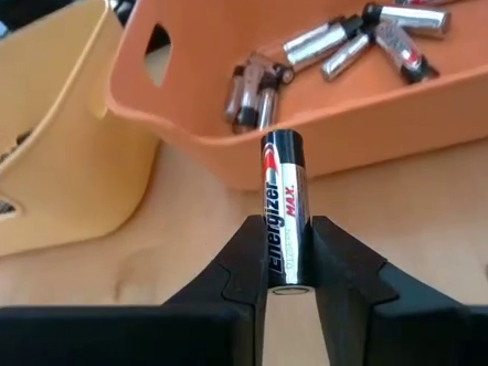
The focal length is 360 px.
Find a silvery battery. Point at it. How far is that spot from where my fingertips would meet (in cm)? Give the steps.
Where the fingertips would meet: pixel (295, 233), depth: about 11.0 cm
Silvery battery: pixel (287, 217), depth: about 9.6 cm
Ahead = object depth - fingertip depth = 9.6 - 11.0 = -1.4 cm
Right of the fingertips: about -0.3 cm
Down from the fingertips: about -0.7 cm
Total distance = sqrt(ahead^2 + right^2 + down^2) = sqrt((-1.4)^2 + (-0.3)^2 + (-0.7)^2) = 1.6 cm
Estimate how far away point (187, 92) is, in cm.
19.9
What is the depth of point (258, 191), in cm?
18.6
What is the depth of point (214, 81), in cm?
22.4
